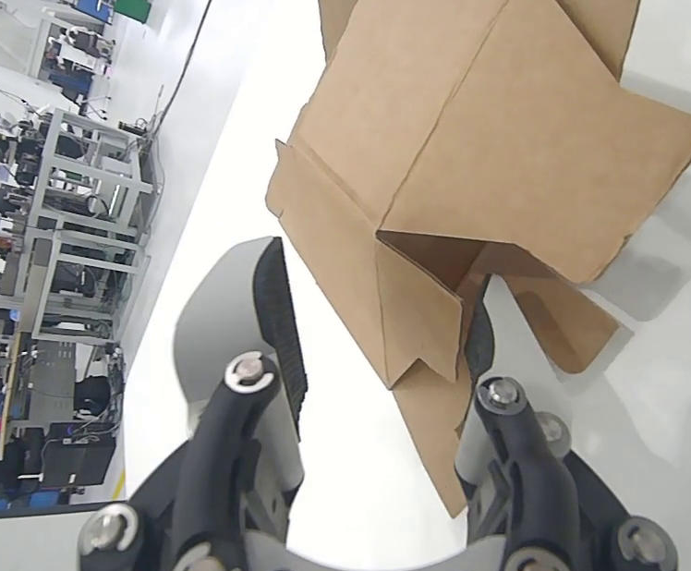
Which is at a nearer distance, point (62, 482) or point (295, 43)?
point (295, 43)

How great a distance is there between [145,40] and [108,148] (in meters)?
2.780

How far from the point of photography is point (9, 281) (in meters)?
3.693

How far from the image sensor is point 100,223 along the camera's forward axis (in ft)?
12.347

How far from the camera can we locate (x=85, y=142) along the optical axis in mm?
4315

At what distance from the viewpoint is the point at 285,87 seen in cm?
35.1

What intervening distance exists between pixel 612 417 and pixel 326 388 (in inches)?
5.91

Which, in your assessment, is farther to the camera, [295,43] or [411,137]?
[295,43]

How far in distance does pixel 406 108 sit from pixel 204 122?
3.165m

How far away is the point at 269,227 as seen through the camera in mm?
336

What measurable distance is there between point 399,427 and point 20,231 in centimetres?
442.9

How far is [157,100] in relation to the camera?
14.445 ft

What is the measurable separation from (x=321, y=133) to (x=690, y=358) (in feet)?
0.444

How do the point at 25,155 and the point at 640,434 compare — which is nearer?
the point at 640,434

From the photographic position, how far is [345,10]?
0.174 metres

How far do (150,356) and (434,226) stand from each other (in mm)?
501

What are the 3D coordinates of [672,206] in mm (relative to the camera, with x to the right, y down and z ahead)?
(92, -22, 117)

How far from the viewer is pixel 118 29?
801.2 cm

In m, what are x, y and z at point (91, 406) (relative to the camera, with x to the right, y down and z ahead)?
(-2.204, 1.055, 3.882)

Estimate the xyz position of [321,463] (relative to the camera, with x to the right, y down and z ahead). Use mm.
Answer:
(-12, 94, 232)

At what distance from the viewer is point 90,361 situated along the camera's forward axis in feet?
15.370

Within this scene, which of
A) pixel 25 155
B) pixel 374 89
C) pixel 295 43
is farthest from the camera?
pixel 25 155

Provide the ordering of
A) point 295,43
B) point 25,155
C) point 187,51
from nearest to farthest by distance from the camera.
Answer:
point 295,43 → point 25,155 → point 187,51
